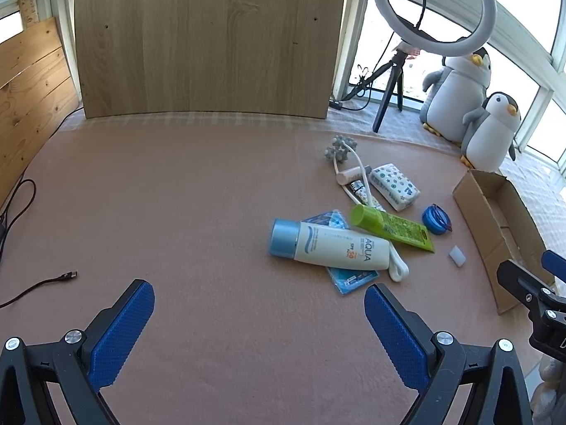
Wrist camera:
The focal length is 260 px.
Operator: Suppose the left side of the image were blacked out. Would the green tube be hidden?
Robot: no
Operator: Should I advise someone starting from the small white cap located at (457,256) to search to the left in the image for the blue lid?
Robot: yes
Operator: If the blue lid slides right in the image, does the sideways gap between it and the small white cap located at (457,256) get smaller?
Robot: yes
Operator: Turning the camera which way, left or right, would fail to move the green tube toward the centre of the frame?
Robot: left
